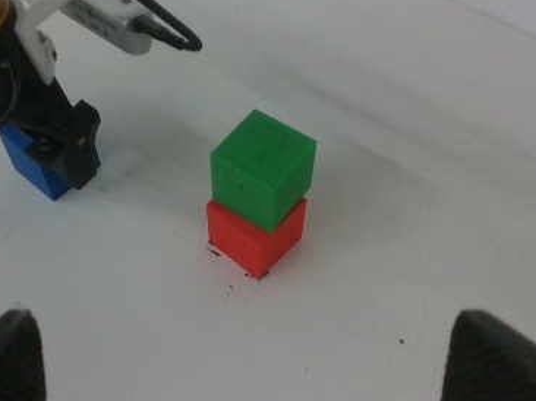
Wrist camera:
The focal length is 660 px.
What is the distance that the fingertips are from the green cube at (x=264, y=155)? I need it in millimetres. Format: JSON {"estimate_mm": 297}
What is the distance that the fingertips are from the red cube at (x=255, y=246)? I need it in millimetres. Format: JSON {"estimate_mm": 330}
